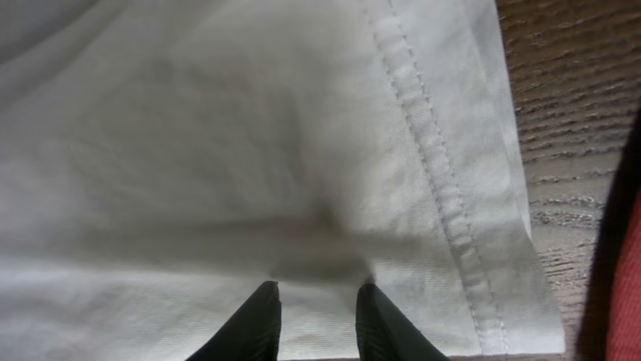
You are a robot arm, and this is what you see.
Question: Along the tool's pointing axis, how far past the tip is the stitched hem @ 431,150?
(1) 1.0 cm
(2) 2.1 cm
Answer: 1

Question: I'm trying to aim at the stitched hem @ 431,150 — tell me the sideways and up/down shift.
(1) 3.0 cm to the right, 4.2 cm up
(2) 3.0 cm to the right, 4.2 cm down
(3) 3.0 cm to the left, 4.2 cm up
(4) 3.0 cm to the left, 4.2 cm down
Answer: 1

